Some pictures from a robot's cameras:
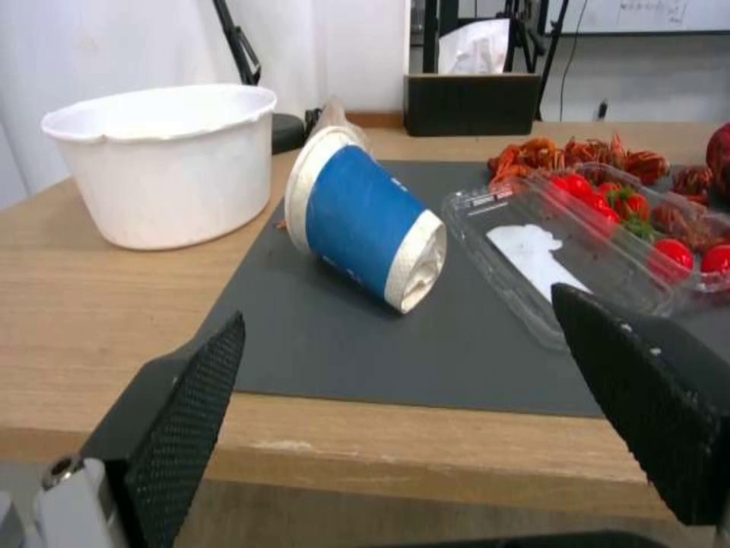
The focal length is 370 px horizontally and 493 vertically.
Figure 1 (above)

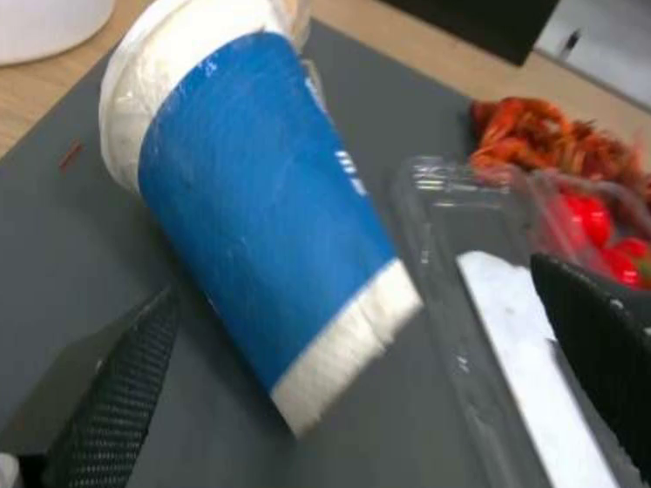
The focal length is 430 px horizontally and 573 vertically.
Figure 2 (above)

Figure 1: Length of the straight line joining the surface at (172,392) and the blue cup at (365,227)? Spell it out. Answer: eight inches
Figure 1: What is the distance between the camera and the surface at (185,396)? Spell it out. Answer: three inches
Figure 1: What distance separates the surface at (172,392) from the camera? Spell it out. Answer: three inches
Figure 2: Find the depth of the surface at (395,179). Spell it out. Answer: eleven inches
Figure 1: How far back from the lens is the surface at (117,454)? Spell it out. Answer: three inches
